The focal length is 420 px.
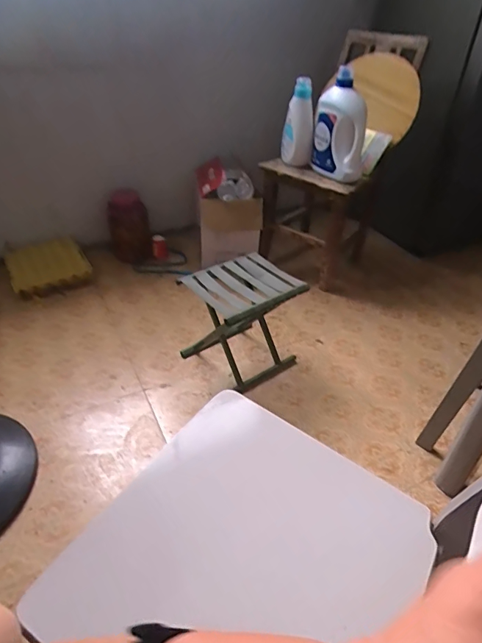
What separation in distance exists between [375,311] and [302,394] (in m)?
0.54

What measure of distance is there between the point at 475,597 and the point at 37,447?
1.17 m

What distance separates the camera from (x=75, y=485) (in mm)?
1032

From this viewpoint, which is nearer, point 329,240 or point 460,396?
point 460,396

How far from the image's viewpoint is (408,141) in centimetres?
197.1

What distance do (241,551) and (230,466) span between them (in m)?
0.13

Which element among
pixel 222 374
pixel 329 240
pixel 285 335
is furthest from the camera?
pixel 329 240

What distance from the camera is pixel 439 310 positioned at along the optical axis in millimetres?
1652

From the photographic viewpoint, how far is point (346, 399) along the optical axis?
4.139 feet

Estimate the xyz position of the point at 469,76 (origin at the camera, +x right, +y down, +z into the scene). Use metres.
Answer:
(0.780, -0.833, 1.444)

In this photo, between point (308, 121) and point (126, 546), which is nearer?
point (126, 546)

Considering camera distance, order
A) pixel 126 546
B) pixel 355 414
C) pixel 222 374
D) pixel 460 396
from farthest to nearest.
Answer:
pixel 222 374 → pixel 355 414 → pixel 460 396 → pixel 126 546

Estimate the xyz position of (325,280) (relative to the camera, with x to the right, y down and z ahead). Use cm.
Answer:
(34.7, -16.7, 173.0)

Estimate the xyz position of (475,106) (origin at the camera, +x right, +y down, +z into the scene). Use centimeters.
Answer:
(82.8, -75.8, 149.4)

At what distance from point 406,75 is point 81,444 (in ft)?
4.94

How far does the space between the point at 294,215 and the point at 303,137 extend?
44.7cm

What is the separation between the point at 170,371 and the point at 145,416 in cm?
17.4

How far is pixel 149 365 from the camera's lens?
1376mm

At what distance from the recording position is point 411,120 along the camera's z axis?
142.4 centimetres

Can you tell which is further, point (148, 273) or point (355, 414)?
point (148, 273)

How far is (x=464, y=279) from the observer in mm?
1867

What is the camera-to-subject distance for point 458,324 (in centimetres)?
155.5

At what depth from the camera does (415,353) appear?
142.2cm
